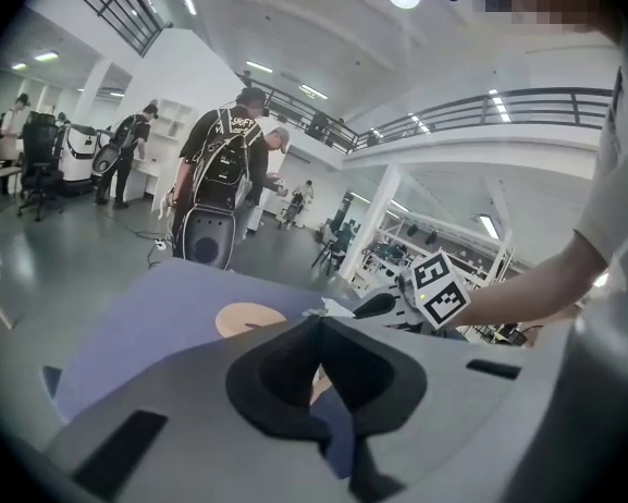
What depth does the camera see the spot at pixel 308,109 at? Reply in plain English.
Maybe 380 cm.
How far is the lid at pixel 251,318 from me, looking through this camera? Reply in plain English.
The lid at pixel 251,318 sits about 48 cm away.
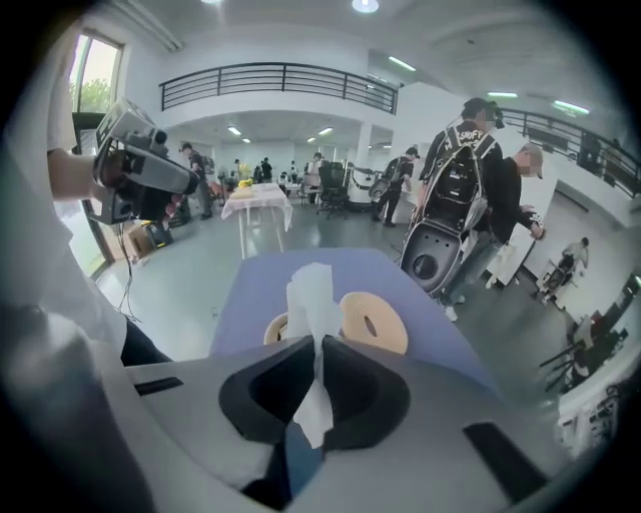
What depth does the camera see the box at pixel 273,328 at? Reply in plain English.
Maybe 26 cm.
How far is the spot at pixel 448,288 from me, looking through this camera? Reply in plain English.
The spot at pixel 448,288 sits about 122 cm away.
